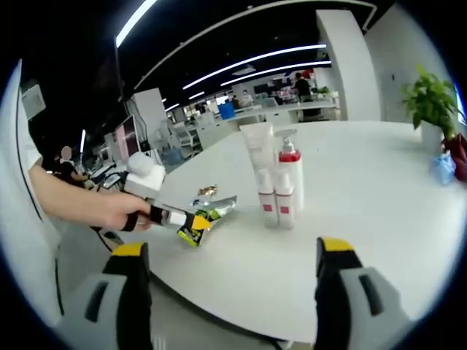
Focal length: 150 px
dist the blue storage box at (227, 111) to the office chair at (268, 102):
112cm
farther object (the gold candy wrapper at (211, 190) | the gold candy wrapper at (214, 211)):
The gold candy wrapper at (211, 190)
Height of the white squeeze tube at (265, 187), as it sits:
12cm
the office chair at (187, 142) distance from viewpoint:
361cm
